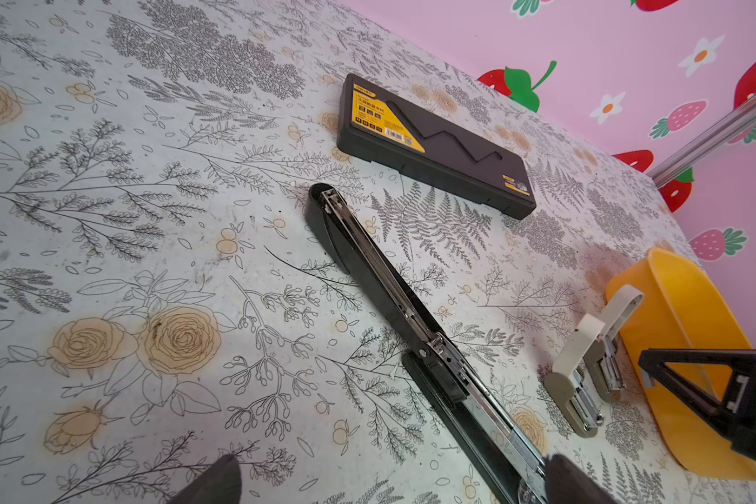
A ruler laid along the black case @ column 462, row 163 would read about 248 mm.
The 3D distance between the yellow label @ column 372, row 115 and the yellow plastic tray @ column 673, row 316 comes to 374 mm.
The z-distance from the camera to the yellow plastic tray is 334 mm.
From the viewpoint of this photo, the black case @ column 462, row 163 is 350 mm away.
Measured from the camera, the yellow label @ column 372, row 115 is 313 mm away.
